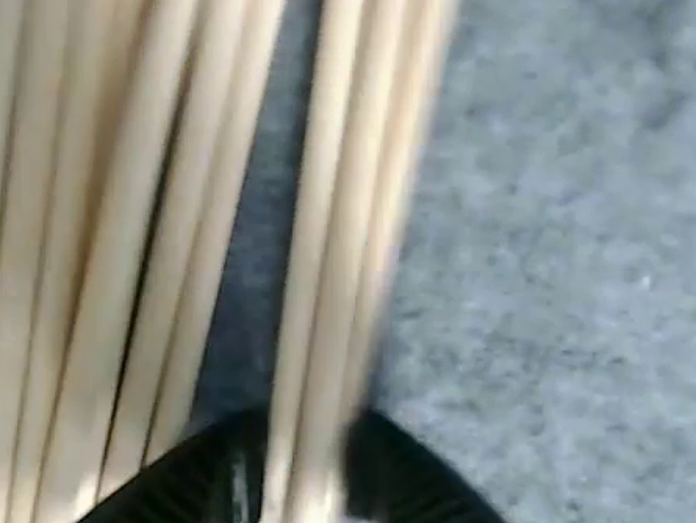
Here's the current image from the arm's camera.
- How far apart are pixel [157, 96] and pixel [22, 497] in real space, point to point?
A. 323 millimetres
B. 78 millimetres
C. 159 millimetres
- B
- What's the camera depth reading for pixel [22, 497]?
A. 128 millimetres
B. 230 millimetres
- A
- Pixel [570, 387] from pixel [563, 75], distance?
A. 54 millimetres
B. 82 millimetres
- A
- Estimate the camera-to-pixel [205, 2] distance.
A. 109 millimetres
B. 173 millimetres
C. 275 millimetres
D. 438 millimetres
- A
